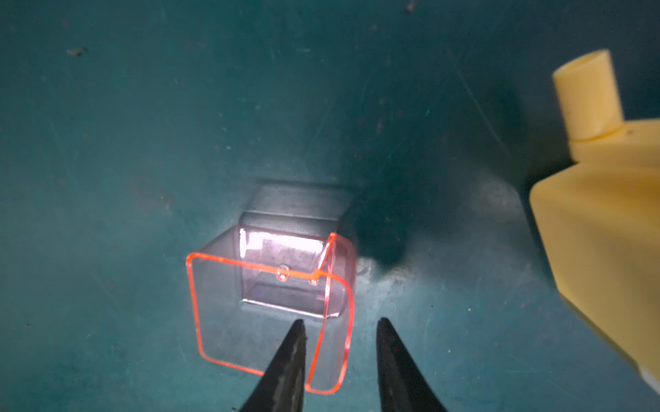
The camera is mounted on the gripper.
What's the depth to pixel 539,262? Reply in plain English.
The camera is separated from pixel 539,262 by 4.0 inches.
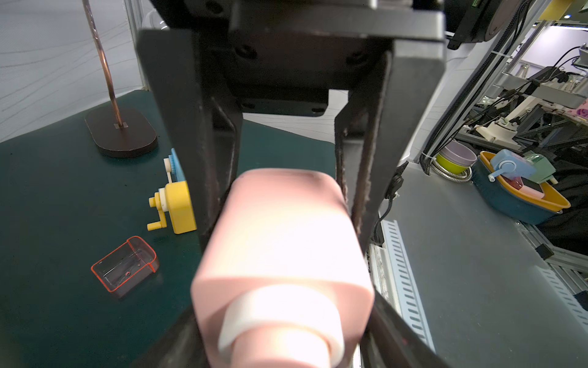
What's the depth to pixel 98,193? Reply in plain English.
The camera is separated from pixel 98,193 by 14.9 inches.
